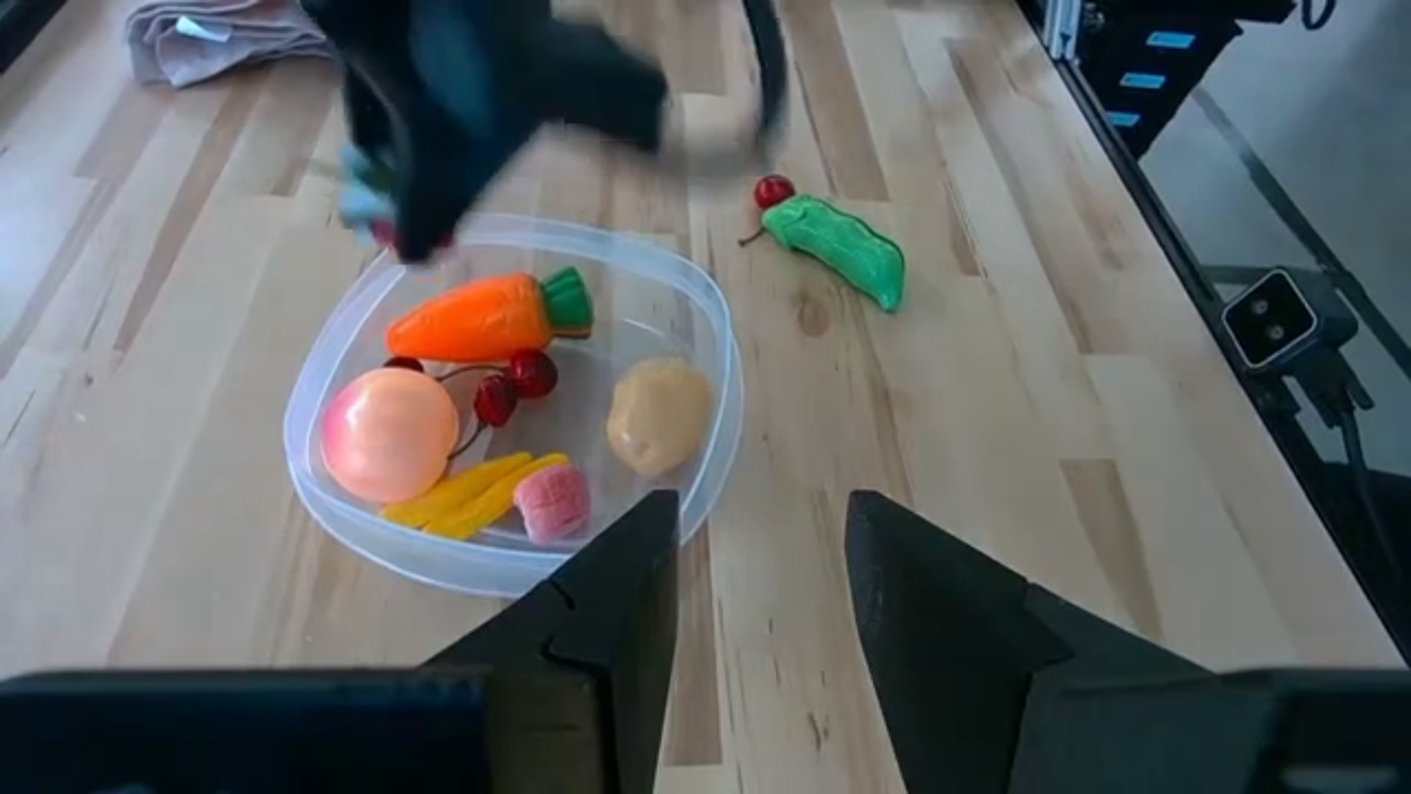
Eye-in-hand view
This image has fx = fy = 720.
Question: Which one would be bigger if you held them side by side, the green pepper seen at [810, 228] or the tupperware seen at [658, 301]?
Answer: tupperware

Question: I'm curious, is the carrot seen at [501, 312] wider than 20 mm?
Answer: Yes

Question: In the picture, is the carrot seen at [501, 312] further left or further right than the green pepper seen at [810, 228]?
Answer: left

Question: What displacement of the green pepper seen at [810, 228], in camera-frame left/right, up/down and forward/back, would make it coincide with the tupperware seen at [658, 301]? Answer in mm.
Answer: 86 to the left, 46 down, 27 back

